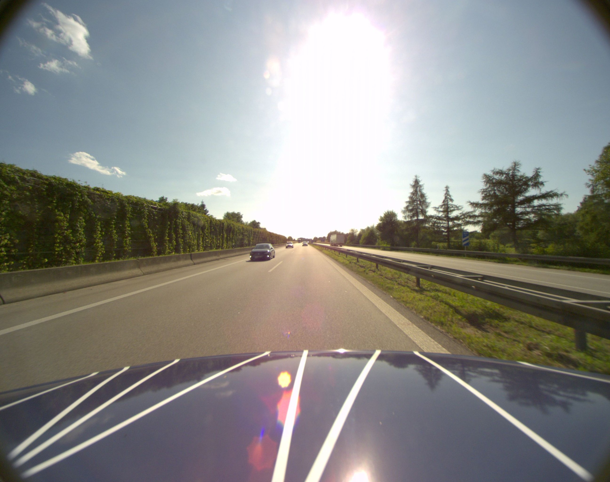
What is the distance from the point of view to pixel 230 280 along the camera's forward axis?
31.8ft

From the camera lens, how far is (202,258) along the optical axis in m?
17.4

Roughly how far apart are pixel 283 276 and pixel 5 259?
9715 mm

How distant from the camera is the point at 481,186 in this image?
66.7 ft

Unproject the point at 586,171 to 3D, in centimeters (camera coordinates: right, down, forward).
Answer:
(3282, -837, 2508)

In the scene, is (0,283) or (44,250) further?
(44,250)

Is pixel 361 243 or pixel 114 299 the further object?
pixel 361 243

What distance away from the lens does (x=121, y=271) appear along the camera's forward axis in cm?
983

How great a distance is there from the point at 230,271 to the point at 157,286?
160 inches

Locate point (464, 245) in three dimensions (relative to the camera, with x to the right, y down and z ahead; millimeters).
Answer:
(16170, 243, 21890)

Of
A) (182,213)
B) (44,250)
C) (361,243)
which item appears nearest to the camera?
(44,250)

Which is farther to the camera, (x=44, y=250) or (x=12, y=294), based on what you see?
(x=44, y=250)

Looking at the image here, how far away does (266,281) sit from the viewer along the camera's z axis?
914 cm

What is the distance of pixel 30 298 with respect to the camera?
6459 millimetres

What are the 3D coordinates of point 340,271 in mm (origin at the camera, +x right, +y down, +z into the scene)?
(1761, 1450, 10875)

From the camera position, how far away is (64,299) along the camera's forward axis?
7012 mm

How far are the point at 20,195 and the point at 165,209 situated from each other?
7.70 m

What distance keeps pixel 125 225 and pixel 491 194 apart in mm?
28858

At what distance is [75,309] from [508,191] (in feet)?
95.8

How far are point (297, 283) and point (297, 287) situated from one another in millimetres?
785

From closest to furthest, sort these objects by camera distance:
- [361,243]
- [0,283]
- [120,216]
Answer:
[0,283] < [120,216] < [361,243]

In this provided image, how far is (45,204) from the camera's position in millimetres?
8392

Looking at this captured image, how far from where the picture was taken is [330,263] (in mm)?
14822
